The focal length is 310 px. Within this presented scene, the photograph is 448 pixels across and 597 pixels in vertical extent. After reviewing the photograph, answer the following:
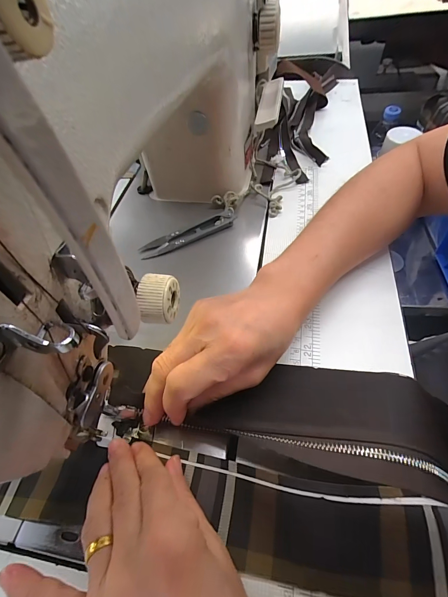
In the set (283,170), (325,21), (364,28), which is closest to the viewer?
(283,170)

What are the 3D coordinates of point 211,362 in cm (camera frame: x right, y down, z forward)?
(-0.7, 3.6, 17.0)

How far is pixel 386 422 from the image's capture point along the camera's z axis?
0.196m

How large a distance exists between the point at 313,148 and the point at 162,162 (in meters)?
0.194

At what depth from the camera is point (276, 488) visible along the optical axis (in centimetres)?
17.2

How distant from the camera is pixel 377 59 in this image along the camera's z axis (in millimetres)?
1903

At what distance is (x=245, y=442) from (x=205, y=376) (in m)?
0.057

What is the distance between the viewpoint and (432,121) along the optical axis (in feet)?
1.948

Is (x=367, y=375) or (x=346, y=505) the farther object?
(x=367, y=375)

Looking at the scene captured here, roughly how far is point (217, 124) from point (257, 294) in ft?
0.594

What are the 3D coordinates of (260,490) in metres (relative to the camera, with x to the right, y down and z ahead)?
(0.021, 0.110, 0.175)

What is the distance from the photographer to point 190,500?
0.556ft

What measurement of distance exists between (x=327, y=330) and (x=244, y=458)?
0.392 feet

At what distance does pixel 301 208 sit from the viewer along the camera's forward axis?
342mm

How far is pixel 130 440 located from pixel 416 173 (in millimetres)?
308

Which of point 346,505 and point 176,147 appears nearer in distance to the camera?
point 346,505

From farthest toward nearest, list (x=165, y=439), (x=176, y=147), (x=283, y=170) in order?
1. (x=283, y=170)
2. (x=176, y=147)
3. (x=165, y=439)

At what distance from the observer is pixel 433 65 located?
2066 mm

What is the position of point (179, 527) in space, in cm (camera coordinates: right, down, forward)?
(-1.9, 9.8, 13.2)

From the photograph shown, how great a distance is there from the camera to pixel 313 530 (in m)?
0.162

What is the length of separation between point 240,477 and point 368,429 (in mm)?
86

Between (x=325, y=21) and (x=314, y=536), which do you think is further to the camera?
(x=325, y=21)

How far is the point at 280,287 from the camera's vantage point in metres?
0.223
